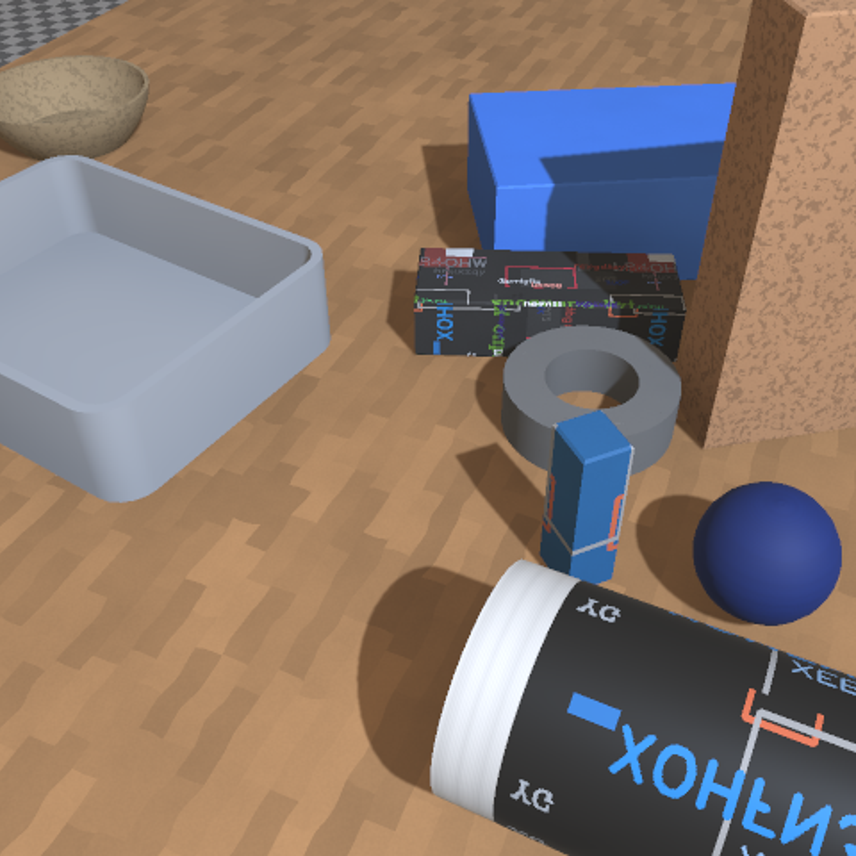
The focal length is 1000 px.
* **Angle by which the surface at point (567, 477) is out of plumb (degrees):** 0
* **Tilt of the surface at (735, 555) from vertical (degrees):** 33
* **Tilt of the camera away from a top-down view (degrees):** 48
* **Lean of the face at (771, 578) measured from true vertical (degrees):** 28
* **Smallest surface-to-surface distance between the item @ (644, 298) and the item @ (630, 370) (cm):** 0.4
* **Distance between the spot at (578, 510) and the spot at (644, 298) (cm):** 12.2
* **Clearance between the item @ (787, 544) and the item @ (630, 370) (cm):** 3.8
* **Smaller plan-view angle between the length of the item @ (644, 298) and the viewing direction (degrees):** 86
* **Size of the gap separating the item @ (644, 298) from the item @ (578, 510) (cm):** 9.0
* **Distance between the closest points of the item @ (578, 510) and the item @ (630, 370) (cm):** 2.7
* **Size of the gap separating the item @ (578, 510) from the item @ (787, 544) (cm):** 2.1
